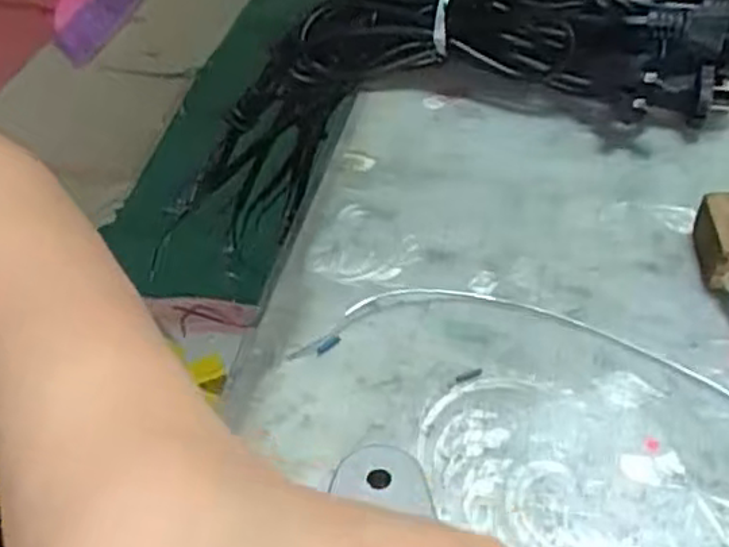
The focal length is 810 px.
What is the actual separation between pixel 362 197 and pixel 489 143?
0.074 m

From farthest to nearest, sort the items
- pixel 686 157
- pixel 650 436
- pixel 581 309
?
pixel 686 157 > pixel 581 309 > pixel 650 436

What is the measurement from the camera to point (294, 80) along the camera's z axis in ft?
1.519

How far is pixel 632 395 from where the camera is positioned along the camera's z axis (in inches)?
11.61

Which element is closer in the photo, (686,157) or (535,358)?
(535,358)

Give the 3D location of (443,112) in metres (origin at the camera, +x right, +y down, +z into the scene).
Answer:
(0.042, -0.082, 0.418)

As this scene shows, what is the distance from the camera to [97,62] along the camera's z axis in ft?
6.273

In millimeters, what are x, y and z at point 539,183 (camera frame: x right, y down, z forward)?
(84, -43, 383)

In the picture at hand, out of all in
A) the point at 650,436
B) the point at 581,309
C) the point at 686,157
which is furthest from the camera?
the point at 686,157

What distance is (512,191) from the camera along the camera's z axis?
1.247 ft

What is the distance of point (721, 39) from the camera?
14.55 inches

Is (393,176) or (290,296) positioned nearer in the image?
(290,296)

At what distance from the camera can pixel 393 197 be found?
1.245ft

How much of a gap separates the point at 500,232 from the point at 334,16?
0.165m

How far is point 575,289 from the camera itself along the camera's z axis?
332 mm

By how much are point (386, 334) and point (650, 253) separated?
12.1 cm

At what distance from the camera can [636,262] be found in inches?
13.36

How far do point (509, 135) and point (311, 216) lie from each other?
112 millimetres

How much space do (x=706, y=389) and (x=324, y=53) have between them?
10.39 inches

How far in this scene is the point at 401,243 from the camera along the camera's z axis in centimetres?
35.7

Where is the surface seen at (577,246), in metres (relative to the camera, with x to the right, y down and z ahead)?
(0.094, -0.012, 0.349)

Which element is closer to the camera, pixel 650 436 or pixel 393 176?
pixel 650 436

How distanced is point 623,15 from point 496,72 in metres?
0.068
